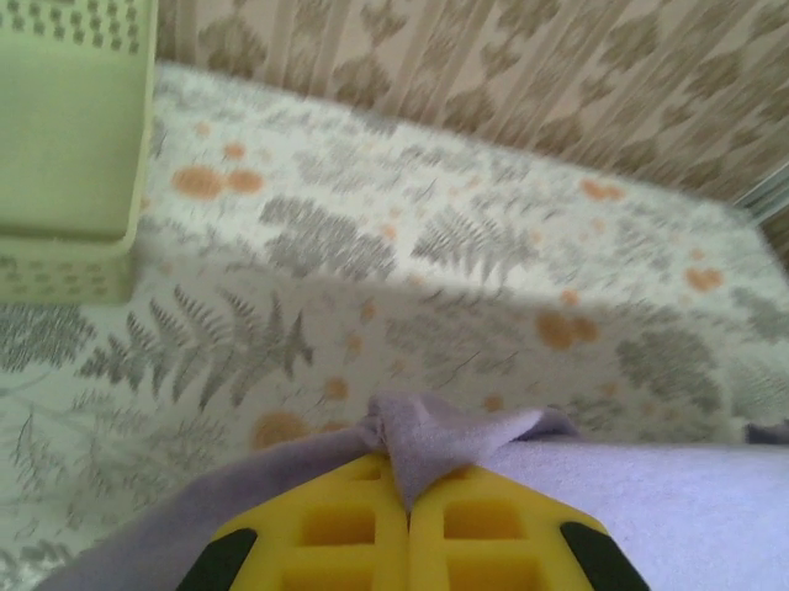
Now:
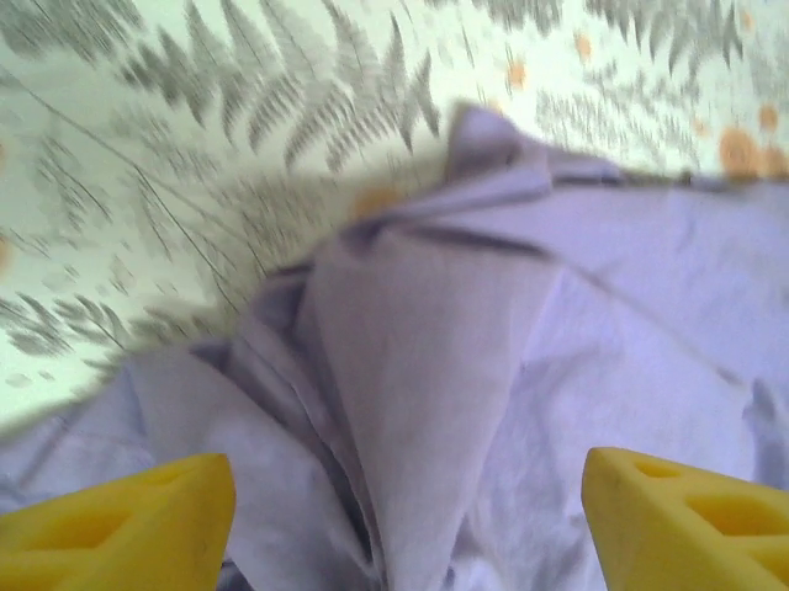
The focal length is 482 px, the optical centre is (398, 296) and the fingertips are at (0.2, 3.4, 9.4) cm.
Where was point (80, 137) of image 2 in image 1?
[51, 420]
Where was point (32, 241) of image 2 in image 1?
[6, 507]
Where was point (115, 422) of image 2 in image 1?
out of view
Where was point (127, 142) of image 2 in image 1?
[83, 416]
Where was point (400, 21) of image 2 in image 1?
[279, 295]
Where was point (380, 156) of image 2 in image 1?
[270, 388]
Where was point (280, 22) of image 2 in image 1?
[193, 314]
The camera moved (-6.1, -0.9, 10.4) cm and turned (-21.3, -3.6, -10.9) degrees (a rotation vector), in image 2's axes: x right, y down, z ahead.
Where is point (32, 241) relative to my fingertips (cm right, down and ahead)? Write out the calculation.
In image 1: (6, 507)
Lens distortion: small, but there's too little parallax to triangulate reliably
Depth by eye ≈ 19.1 cm
Right of the camera ≈ -14.7 cm
Down from the camera ≈ -2.2 cm
From the fingertips = (right, down, depth) - fingertips = (-14.7, -2.2, 19.1) - (0.2, 3.4, 9.4) = (-14.9, -5.6, 9.7) cm
Would the fingertips close on that exact spot? no
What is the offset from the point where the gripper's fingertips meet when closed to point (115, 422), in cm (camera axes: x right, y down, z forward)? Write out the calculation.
In image 1: out of view, so can't triangulate
Depth by eye ≈ 18.8 cm
Right of the camera ≈ -11.2 cm
Down from the camera ≈ 5.0 cm
From the fingertips = (right, down, depth) - fingertips = (-11.2, 5.0, 18.8) - (0.2, 3.4, 9.4) = (-11.4, 1.6, 9.4) cm
Would the fingertips close on that exact spot? no
